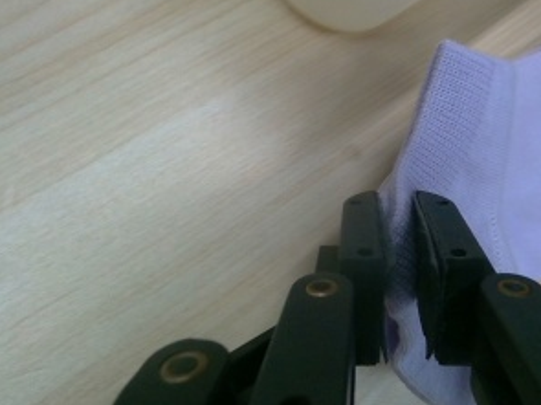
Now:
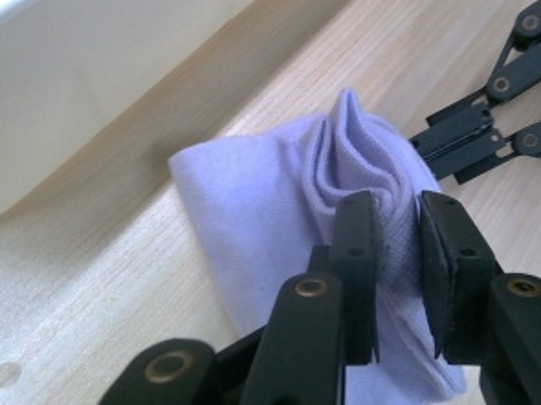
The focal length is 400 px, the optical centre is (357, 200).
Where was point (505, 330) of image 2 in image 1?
on the gripper
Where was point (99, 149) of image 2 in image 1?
[422, 6]
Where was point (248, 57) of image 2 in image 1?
out of view
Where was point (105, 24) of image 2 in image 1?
out of view
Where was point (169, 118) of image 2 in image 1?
out of view
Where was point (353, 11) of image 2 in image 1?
out of view
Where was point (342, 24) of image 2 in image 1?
out of view
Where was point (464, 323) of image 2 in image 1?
on the gripper
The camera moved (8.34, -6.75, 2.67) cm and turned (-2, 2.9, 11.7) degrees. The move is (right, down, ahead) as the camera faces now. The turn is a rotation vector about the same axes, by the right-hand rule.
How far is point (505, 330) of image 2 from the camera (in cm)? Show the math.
Same point in image 1: it moves with the camera, so can't triangulate
Depth by eye ≈ 6.2 cm
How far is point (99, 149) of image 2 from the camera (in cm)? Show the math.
Same point in image 1: (422, 6)
Lens distortion: small
Corrected for the turn = (422, 6) rotated by (2, -2.9, -11.7) degrees = (360, -18)
Disparity in x = 360 - 99 = 261 px
Pixels from centre = 360 - 357 = 3 px
Depth = (focal length · move right - pixels from centre · move ahead) / disparity = (400 · 8.34 - 3 · 2.67) / 261 = (3336 - 8.01) / 261 = 3327.99 / 261 = 12.8 cm
